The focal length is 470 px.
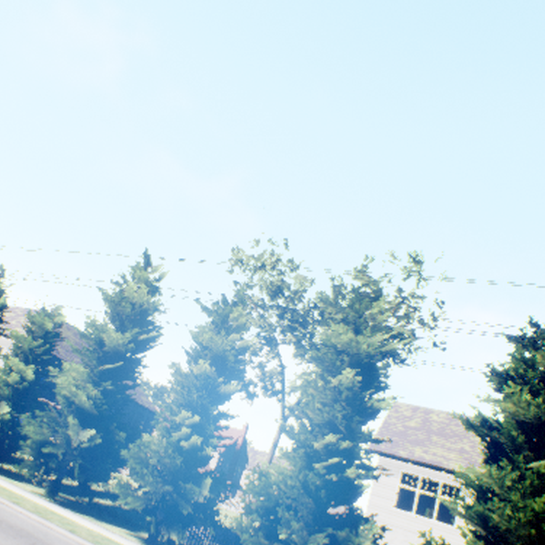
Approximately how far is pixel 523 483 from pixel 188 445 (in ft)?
34.5

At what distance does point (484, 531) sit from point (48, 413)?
58.8 ft

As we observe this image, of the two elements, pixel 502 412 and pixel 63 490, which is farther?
pixel 63 490

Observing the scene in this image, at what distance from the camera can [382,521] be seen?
74.2 ft

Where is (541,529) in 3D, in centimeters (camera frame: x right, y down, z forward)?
(708, 693, 1251)

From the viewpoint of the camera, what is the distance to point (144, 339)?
21130 millimetres

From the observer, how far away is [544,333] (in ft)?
51.3

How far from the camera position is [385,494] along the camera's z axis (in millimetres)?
23266

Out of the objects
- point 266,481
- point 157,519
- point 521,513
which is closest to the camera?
point 521,513

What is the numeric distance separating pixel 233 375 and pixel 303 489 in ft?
18.5

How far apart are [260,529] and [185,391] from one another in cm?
573

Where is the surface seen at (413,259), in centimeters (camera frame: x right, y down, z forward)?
(946, -46, 3443)

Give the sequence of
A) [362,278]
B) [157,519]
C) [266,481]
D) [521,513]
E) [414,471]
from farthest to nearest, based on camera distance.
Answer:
[362,278]
[414,471]
[157,519]
[266,481]
[521,513]

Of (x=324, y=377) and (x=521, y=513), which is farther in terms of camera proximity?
(x=324, y=377)

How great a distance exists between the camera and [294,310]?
118 ft

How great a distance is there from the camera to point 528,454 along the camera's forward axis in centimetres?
1380

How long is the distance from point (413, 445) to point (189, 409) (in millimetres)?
13694

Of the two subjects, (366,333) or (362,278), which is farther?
(362,278)

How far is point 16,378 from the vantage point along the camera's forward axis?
69.1 feet

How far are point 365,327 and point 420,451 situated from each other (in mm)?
11016

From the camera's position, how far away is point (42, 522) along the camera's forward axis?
12.3m

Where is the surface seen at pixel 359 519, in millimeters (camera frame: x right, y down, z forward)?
(2715, 7752, 13913)

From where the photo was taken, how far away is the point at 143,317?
71.1ft
